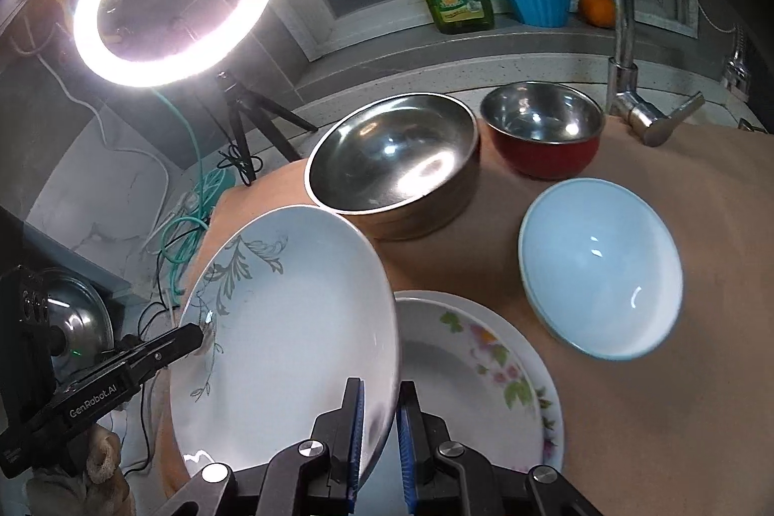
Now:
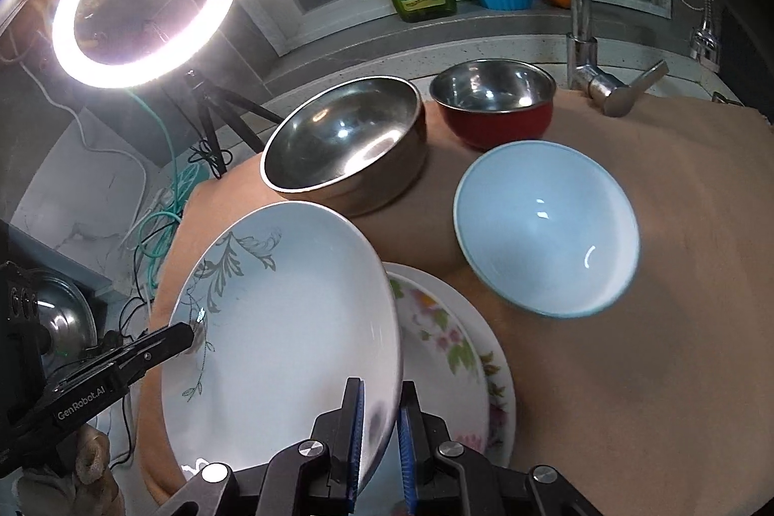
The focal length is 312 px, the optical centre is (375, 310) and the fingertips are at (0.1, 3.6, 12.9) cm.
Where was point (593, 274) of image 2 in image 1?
[637, 312]
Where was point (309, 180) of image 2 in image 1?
[356, 199]
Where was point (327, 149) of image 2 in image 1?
[372, 165]
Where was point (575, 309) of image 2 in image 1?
[624, 350]
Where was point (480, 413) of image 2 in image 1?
[534, 448]
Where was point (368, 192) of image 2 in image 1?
[423, 217]
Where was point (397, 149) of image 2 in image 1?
[457, 176]
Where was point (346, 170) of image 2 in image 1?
[401, 192]
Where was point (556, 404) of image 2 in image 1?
[597, 436]
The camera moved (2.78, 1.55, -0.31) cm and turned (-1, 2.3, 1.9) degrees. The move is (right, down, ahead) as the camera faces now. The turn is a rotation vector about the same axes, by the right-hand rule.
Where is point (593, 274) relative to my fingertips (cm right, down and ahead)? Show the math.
Same point in image 1: (637, 312)
Lens distortion: too large to triangulate
Depth ≈ 14.5 cm
Right of the camera ≈ 12.4 cm
Down from the camera ≈ -2.0 cm
From the fingertips = (right, down, depth) − fingertips = (12.4, -2.0, 14.5) − (0.1, 3.6, 12.9) = (12.3, -5.6, 1.6) cm
Between the fingers? no
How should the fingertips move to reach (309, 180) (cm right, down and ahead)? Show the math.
Same point in image 1: (356, 199)
Lens distortion: too large to triangulate
Depth ≈ 25.1 cm
Right of the camera ≈ -5.7 cm
Down from the camera ≈ -11.3 cm
From the fingertips = (right, down, depth) − fingertips = (-5.7, -11.3, 25.1) − (0.1, 3.6, 12.9) = (-5.8, -14.9, 12.2) cm
Between the fingers? no
